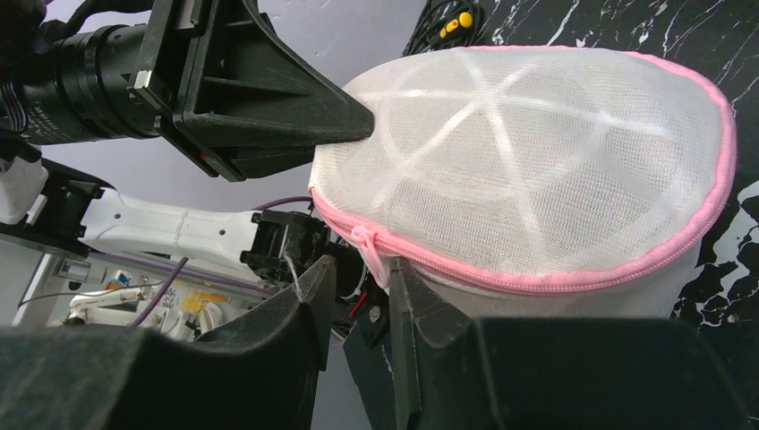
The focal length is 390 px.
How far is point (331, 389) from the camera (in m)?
0.480
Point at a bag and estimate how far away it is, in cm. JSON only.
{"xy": [536, 176], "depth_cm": 13.8}
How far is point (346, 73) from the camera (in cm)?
67.5
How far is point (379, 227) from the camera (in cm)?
15.6
